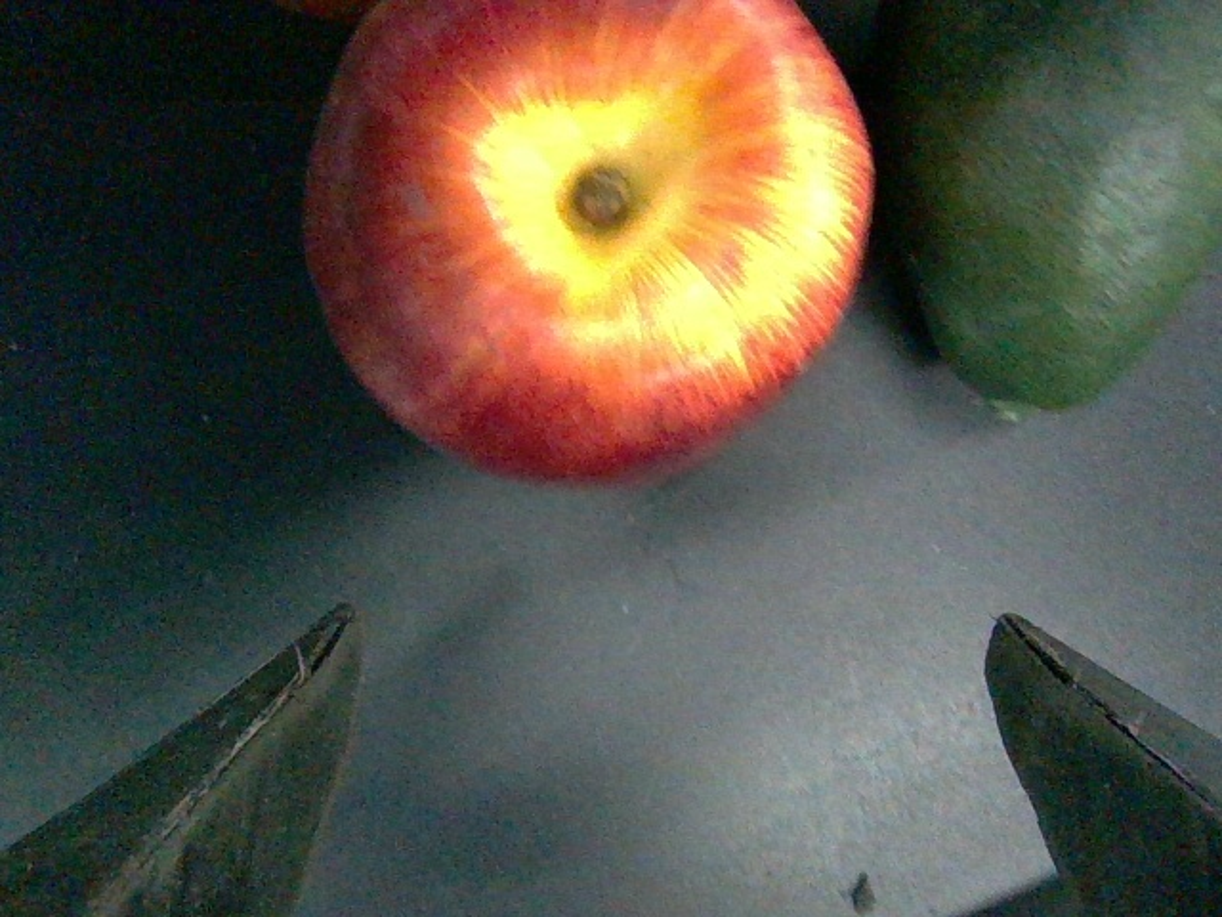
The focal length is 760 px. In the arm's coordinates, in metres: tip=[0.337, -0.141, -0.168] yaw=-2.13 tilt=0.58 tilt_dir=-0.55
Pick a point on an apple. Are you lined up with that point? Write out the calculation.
Apple: at (589, 230)
Where the gripper would land: (647, 591)
Offset right in the picture: about -0.011 m
Offset up in the picture: about 0.050 m
Picture right, in the arm's axes = (cos(yaw), sin(yaw)) = (cos(-2.13), sin(-2.13)) = (-0.531, -0.848)
Picture up, in the arm's axes = (-sin(yaw), cos(yaw)) = (0.848, -0.531)
Move = offset right * picture right + offset up * picture up = -0.011 * (-0.531, -0.848) + 0.050 * (0.848, -0.531) = (0.048, -0.017) m
Goal = tip + move = (0.337, -0.141) + (0.048, -0.017) = (0.385, -0.158) m
Length of the move = sqrt(0.048^2 + (-0.017)^2) = 0.051 m
Lined up (within 0.02 m)? 0.051 >= 0.02, so no
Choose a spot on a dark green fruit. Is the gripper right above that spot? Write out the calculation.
Dark green fruit: at (1060, 191)
Where the gripper would land: (647, 591)
Offset right in the picture: about 0.060 m
Offset up in the picture: about 0.067 m
Picture right, in the arm's axes = (cos(yaw), sin(yaw)) = (cos(-2.13), sin(-2.13)) = (-0.531, -0.848)
Picture up, in the arm's axes = (-sin(yaw), cos(yaw)) = (0.848, -0.531)
Move = offset right * picture right + offset up * picture up = 0.060 * (-0.531, -0.848) + 0.067 * (0.848, -0.531) = (0.025, -0.086) m
Goal = tip + move = (0.337, -0.141) + (0.025, -0.086) = (0.362, -0.227) m
Length of the move = sqrt(0.025^2 + (-0.086)^2) = 0.090 m
Lined up (within 0.02 m)? 0.090 >= 0.02, so no
